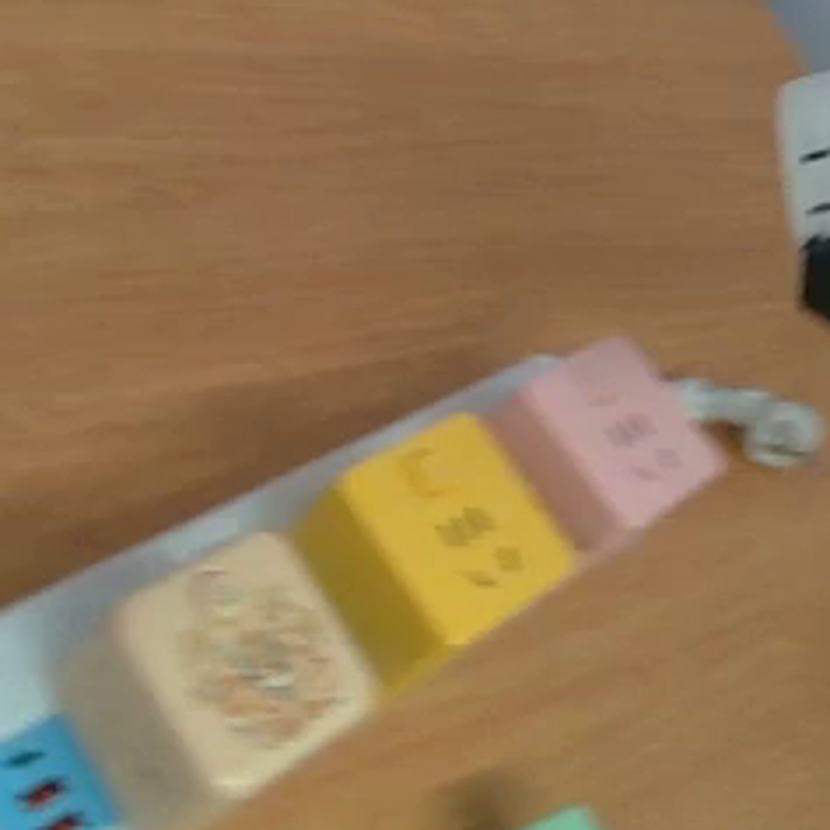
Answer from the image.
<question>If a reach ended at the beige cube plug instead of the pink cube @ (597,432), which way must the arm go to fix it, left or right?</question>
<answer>right</answer>
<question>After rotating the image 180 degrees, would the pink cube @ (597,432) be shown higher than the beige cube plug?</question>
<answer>no</answer>
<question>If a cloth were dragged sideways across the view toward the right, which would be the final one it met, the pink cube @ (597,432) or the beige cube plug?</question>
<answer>the pink cube</answer>
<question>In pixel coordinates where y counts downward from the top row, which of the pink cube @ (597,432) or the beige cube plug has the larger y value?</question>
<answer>the beige cube plug</answer>
